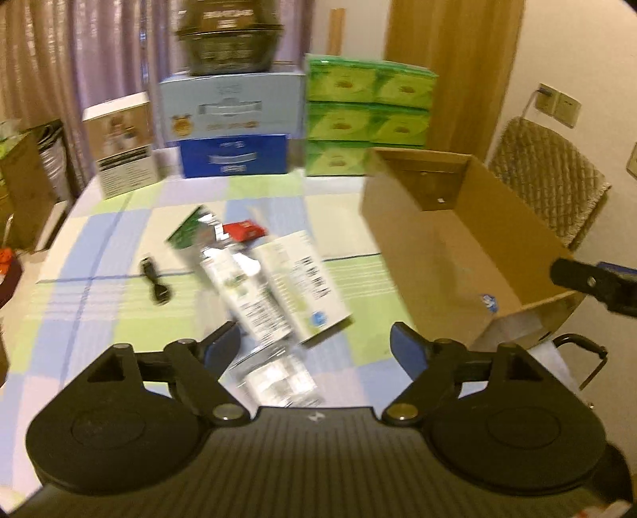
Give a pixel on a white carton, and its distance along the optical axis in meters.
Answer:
[305, 287], 0.343 meters

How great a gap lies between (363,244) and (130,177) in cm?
48.7

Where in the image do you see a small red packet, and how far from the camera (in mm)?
(245, 230), 433 mm

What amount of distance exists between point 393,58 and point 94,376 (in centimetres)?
86.7

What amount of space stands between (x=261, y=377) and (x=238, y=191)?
1.246ft

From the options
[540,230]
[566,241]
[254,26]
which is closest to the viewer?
[540,230]

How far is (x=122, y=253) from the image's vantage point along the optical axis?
413 mm

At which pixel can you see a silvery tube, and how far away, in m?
(248, 264), 0.370 m

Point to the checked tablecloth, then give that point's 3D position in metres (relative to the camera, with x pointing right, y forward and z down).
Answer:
[120, 247], at (-0.330, 0.421, -0.012)

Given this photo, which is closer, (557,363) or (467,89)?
(557,363)

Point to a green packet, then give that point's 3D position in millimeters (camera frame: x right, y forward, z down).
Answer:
(187, 231), at (-191, 411, -34)

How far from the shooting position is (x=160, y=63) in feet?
3.578

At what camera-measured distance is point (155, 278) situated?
1.237 feet

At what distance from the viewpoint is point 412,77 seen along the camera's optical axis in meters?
0.498

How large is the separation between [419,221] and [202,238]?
0.281 metres

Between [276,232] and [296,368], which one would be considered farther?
[276,232]

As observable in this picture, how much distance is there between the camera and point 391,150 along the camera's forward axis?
1.502 ft

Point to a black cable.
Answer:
(155, 283)

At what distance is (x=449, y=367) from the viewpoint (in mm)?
80

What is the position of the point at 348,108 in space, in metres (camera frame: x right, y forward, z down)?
(0.063, 0.530, -0.284)

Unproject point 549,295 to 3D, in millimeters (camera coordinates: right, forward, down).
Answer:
(346, 338, 61)

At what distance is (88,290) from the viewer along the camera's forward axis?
350 millimetres

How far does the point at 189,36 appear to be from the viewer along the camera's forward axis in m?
0.389
